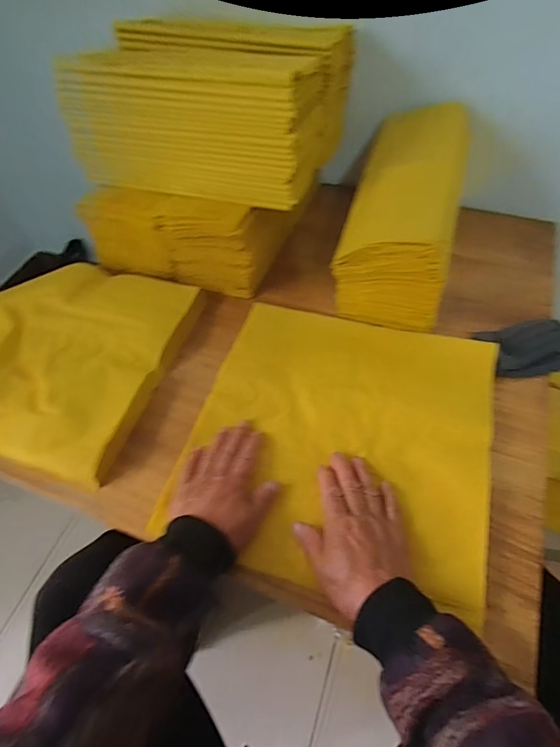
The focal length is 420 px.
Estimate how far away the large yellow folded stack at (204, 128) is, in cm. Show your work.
Opposite edges: (57, 98), (345, 111)
Real size ≈ 38.2 cm
Apparent size = √((345 − 57)² + (111 − 98)²) = 288 px
Distance from the camera = focal length × real size / apparent size = 420 × 38.2 / 288 = 55.7 cm
